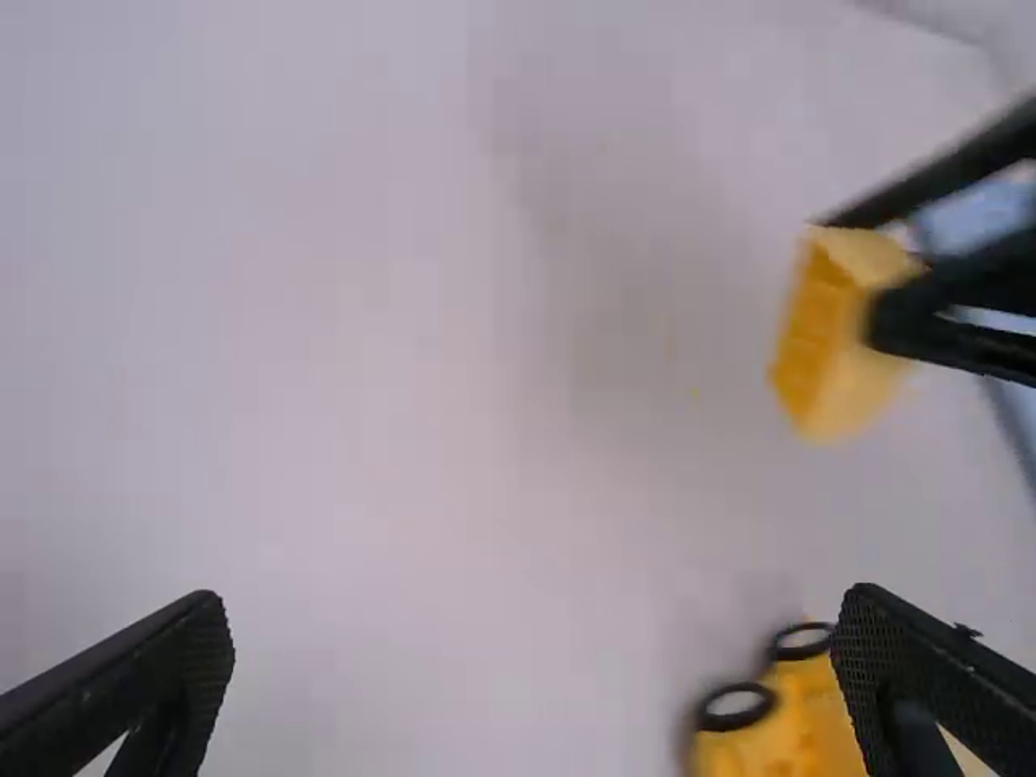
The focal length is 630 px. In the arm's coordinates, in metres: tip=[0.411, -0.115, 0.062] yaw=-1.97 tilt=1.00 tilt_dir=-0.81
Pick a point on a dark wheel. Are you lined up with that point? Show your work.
Dark wheel: at (738, 704)
Spot straight below the gripper: (349, 649)
Error right in the image ≈ 0.134 m
Error up in the image ≈ -0.015 m
Image right, in the arm's axes = (cos(yaw), sin(yaw)) = (cos(-1.97), sin(-1.97)) = (-0.389, -0.921)
Image up, in the arm's axes = (-sin(yaw), cos(yaw)) = (0.921, -0.389)
Move = error right × image right + error up × image up = 0.134 × (-0.389, -0.921) + (-0.015) × (0.921, -0.389) = (-0.066, -0.118) m
Target = tip + move = (0.411, -0.115) + (-0.066, -0.118) = (0.345, -0.233) m
Distance to move = √((-0.066)² + (-0.118)²) = 0.135 m
Lined up (within 0.02 m)? 0.135 ≥ 0.02, so no
